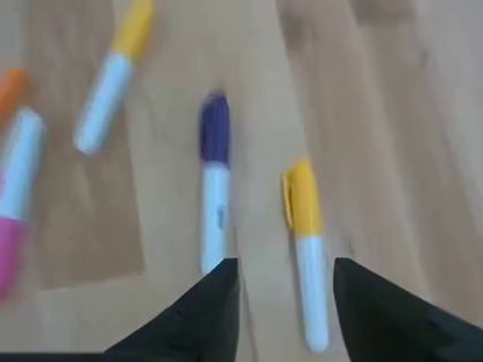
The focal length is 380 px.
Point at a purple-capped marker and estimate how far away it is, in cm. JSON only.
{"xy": [214, 193], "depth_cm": 17.2}
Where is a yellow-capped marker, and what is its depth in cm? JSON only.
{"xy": [306, 256], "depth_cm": 17.2}
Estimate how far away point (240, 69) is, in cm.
19.8
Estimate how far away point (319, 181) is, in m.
0.189
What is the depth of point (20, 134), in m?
0.171
